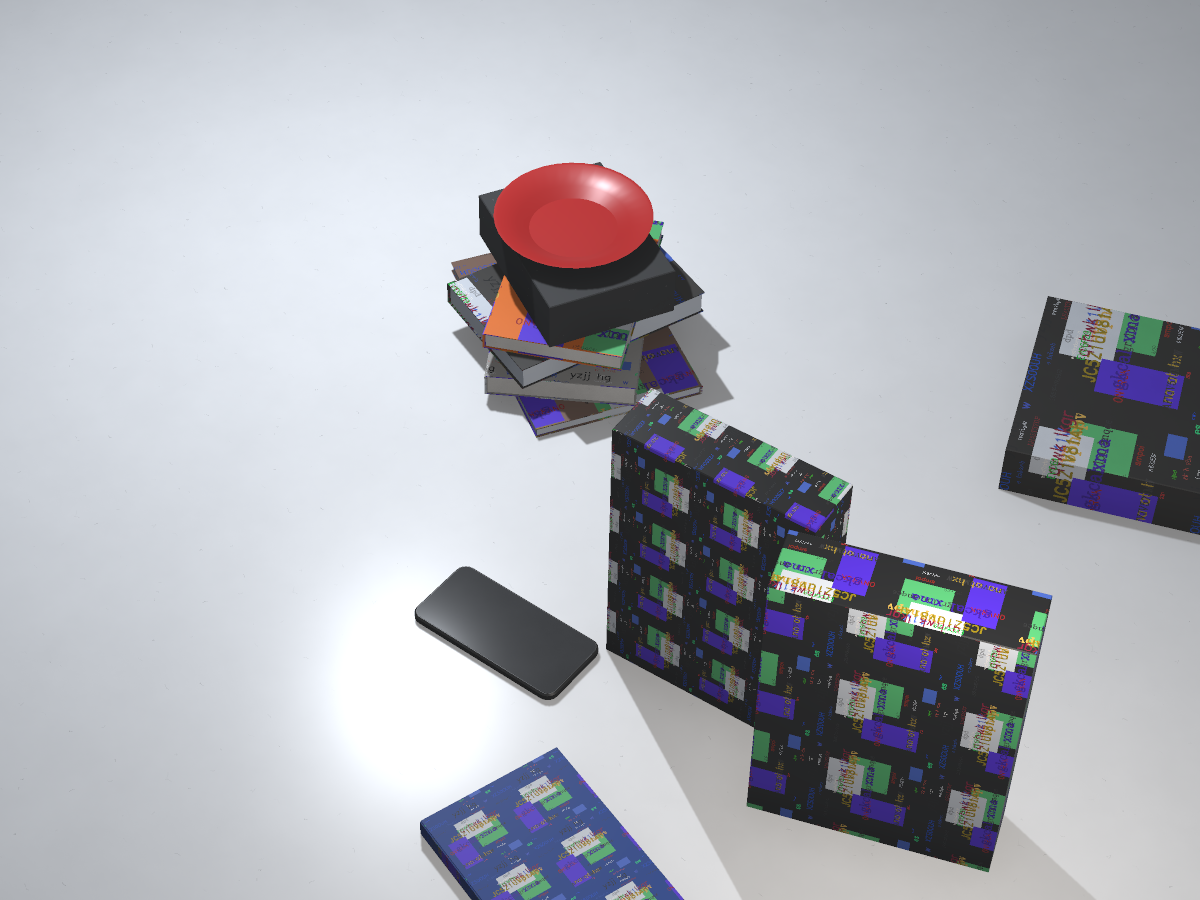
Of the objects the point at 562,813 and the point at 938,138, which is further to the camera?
the point at 938,138

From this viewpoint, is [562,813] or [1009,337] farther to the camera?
[1009,337]

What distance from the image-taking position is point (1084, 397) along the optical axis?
7.426ft

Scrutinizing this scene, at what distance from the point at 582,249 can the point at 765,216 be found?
0.967 ft

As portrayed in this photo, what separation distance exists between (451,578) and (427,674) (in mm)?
99

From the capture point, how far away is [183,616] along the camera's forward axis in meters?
2.140

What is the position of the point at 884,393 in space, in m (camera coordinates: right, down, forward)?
(0.261, -0.052, 2.336)

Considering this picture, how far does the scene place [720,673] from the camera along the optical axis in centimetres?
204.8

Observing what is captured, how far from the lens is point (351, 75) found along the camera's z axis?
2.646 metres

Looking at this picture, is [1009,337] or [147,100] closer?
[1009,337]

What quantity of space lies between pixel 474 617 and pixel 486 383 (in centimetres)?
26.2

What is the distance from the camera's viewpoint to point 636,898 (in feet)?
6.345

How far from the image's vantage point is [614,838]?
197.2 centimetres

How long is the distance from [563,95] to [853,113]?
299 millimetres

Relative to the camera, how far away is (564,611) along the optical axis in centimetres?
215.1

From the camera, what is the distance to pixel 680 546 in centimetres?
197.3

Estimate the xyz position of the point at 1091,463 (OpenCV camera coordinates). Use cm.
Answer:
(42.6, 1.2, 220.8)
